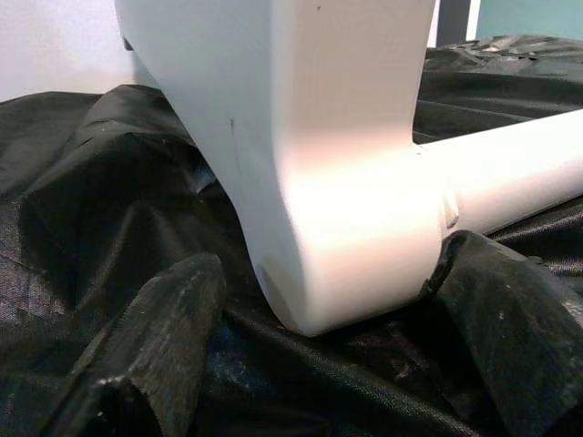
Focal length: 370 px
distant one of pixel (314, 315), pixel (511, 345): pixel (314, 315)
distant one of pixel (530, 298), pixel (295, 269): pixel (295, 269)
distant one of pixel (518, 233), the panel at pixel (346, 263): pixel (518, 233)
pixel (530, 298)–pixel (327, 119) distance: 5 cm
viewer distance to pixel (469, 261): 8 cm
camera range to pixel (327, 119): 8 cm
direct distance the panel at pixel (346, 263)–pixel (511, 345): 3 cm
